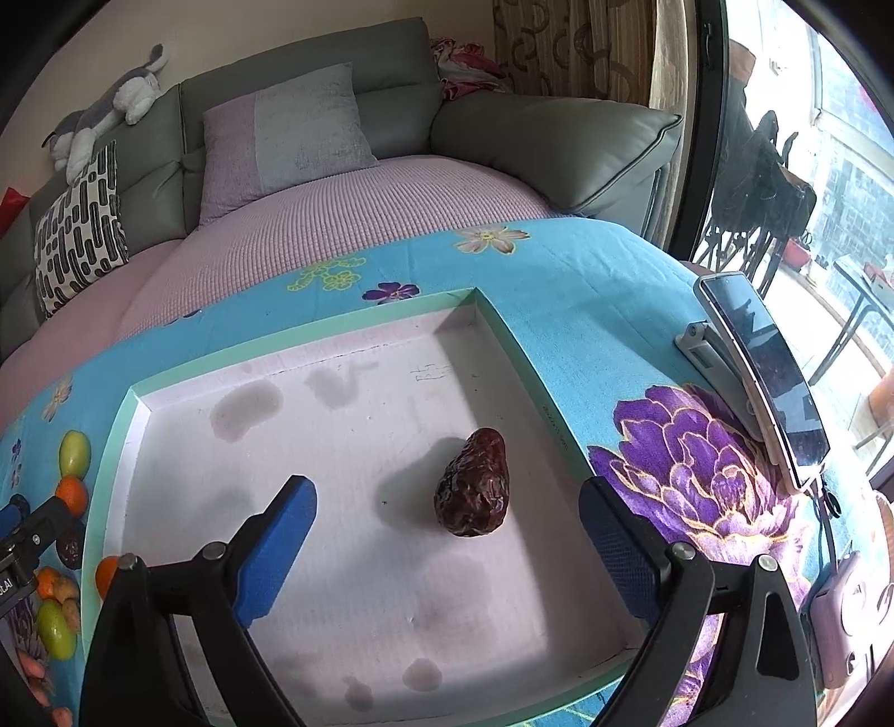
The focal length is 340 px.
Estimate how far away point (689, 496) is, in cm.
14.1
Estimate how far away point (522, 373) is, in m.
0.184
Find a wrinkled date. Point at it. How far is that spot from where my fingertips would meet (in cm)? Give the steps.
Where the fingertips would meet: pixel (448, 479), depth ~ 12.9 cm
Wrinkled date: pixel (473, 488), depth ~ 12.7 cm
Ahead = object depth - fingertip depth = 12.7 - 12.9 = -0.2 cm
Right of the fingertips ~ 1.0 cm
Down from the fingertips ~ 0.3 cm
Straight-line distance = sqrt(ahead**2 + right**2 + down**2) = sqrt((-0.2)**2 + 1.0**2 + 0.3**2) = 1.1 cm
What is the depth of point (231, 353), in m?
0.205
